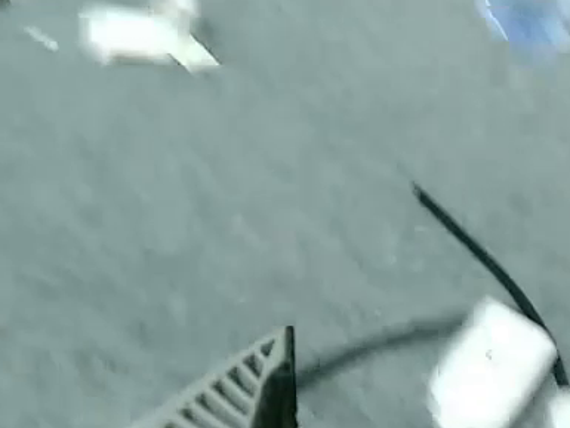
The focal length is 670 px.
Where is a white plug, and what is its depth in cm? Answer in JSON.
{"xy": [496, 363], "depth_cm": 24.7}
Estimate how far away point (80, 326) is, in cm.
25.2
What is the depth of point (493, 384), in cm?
24.3
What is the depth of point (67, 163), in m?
0.298
